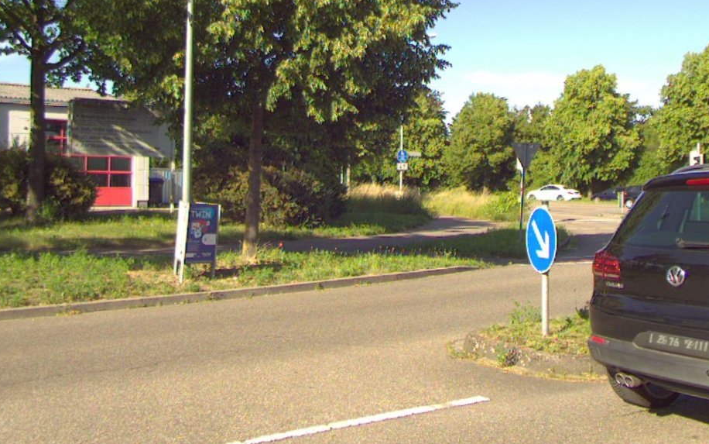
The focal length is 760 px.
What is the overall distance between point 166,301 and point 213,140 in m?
14.5

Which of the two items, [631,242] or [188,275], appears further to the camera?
[188,275]

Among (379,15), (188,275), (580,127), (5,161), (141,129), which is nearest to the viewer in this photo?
(188,275)

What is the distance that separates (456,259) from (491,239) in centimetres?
467

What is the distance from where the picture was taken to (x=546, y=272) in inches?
547

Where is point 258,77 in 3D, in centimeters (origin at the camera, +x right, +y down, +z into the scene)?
(-173, -249, 1344)

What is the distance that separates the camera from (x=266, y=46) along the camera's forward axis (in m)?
14.1

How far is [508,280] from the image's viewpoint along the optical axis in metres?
12.6

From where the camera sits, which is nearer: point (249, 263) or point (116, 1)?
point (116, 1)

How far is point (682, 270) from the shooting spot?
4.53m

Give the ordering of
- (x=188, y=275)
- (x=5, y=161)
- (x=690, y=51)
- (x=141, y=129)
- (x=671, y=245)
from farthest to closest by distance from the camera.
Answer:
(x=690, y=51)
(x=141, y=129)
(x=5, y=161)
(x=188, y=275)
(x=671, y=245)

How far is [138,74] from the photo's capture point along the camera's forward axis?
12537mm

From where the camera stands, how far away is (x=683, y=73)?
64056mm

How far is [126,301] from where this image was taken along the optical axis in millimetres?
10254

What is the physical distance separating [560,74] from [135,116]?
57.7m

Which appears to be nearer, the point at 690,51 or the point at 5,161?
the point at 5,161

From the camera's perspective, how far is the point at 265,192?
21.6m

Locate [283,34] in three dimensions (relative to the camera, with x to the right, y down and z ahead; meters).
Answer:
(-1.24, -3.15, 13.11)

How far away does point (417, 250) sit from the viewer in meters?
17.1

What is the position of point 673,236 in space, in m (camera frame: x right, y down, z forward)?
(1.86, 0.08, 4.55)

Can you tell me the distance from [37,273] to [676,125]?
60837 millimetres

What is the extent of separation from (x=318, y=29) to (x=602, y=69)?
6337 centimetres

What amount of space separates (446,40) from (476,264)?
4.31 m
